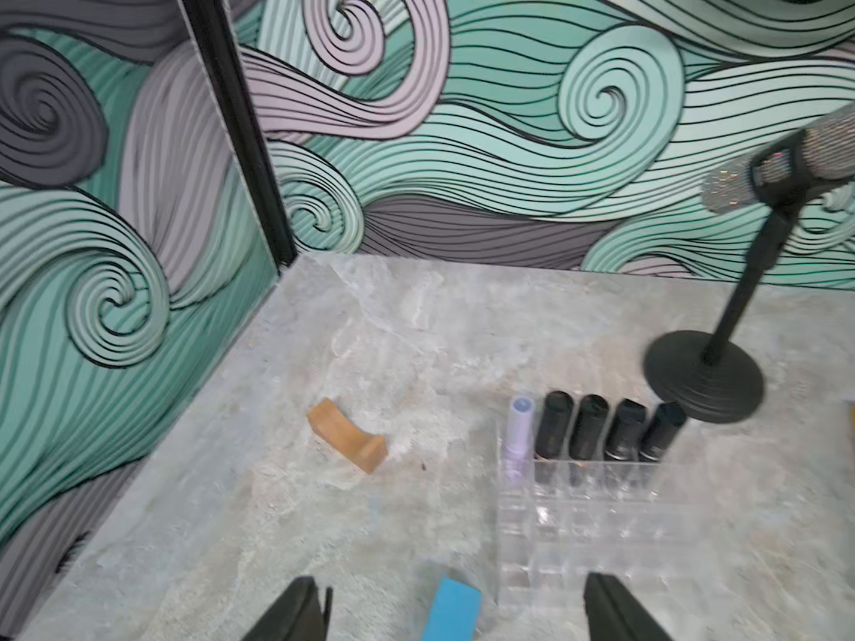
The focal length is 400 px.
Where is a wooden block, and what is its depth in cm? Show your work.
Location: (363, 448)
Endpoints: (313, 407), (382, 460)
Size in the image = √((382 - 313)² + (460 - 407)²) = 87 px
Physical size ≈ 7.9 cm
Distance from the camera = focal length · physical size / size in the image = 400 · 7.9 / 87 = 36.3 cm
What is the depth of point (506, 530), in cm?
31.1
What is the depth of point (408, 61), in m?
0.447
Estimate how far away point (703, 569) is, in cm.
29.2
